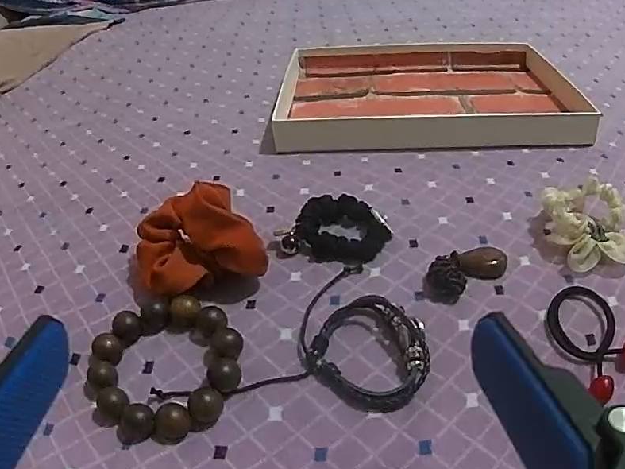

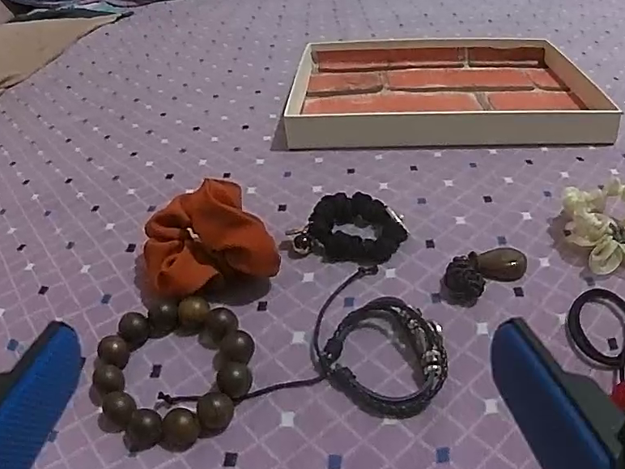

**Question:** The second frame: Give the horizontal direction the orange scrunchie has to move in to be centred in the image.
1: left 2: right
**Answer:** 2

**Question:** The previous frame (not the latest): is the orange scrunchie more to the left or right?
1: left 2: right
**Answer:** 1

